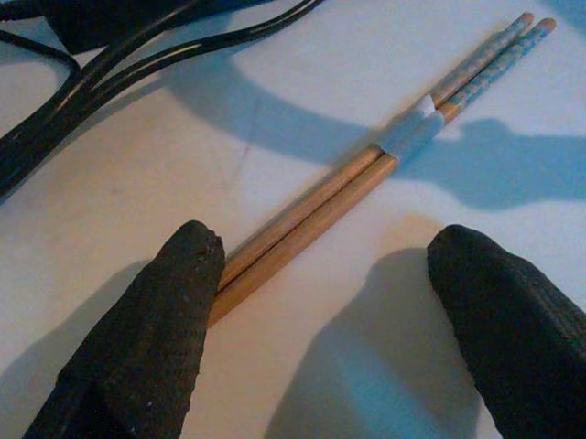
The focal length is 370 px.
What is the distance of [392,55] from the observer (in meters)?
0.157

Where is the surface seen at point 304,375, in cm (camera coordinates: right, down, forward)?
(0.2, 3.8, 9.2)

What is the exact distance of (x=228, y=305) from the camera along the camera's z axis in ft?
0.337

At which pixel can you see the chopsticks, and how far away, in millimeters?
(366,178), 121 millimeters

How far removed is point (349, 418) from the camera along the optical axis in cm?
8.7

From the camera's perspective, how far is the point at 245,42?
17.1cm

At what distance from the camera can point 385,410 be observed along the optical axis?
8.7cm

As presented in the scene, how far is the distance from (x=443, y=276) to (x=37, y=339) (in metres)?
0.110

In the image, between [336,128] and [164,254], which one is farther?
[336,128]

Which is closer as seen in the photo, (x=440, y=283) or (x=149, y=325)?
(x=149, y=325)

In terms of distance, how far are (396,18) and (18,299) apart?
0.605ft

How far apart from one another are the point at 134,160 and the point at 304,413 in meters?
0.103

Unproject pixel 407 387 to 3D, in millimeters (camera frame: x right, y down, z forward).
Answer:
(27, 40, 89)

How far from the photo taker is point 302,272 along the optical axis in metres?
0.107

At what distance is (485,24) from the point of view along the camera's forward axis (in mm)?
162

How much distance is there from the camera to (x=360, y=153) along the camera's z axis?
128 millimetres

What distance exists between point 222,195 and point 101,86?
0.071 meters
